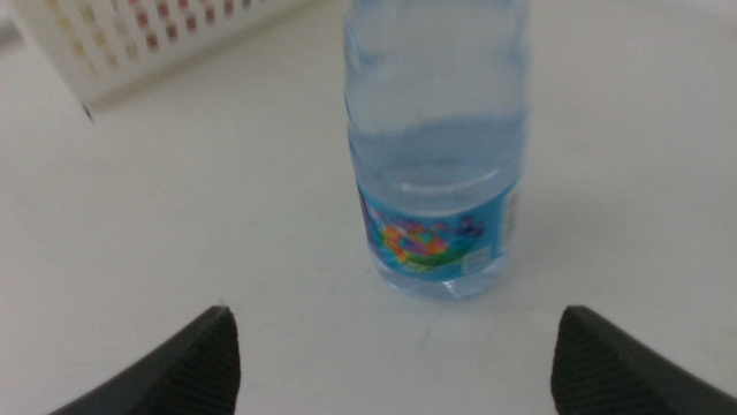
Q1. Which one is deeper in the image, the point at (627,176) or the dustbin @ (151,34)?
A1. dustbin @ (151,34)

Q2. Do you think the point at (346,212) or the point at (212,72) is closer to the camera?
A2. point at (346,212)

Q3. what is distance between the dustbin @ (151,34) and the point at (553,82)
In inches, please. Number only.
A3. 11.0

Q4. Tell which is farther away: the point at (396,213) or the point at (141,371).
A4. point at (396,213)

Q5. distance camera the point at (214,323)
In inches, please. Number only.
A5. 4.1

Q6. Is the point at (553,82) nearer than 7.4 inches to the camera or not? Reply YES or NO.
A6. NO

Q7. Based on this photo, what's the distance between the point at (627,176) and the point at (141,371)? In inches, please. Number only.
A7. 10.6

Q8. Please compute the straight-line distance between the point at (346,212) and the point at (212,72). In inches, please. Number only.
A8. 7.5

